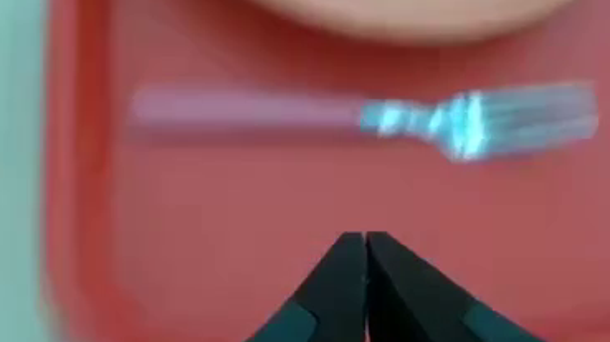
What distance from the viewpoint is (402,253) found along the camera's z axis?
9.3 centimetres

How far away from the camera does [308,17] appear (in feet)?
0.739

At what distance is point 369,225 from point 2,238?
14.2cm

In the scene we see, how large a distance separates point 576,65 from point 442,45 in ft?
0.238

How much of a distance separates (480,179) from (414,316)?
175 mm

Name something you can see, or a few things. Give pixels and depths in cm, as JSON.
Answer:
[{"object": "fork", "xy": [390, 116], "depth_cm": 23.5}]

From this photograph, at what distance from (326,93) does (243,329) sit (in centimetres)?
10.5

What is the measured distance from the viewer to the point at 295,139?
0.745 ft

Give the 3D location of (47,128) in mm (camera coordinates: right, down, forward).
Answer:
(-94, -16, 195)

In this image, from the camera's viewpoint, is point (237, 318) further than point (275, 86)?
No

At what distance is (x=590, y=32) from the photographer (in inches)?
10.45

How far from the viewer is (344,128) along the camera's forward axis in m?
0.231

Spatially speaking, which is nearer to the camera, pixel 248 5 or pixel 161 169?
pixel 161 169

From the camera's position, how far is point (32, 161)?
213 mm

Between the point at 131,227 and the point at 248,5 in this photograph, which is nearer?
the point at 131,227

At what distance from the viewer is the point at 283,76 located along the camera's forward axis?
23.6 centimetres

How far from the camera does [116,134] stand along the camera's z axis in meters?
0.217

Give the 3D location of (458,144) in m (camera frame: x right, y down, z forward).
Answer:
(0.068, -0.012, 0.235)
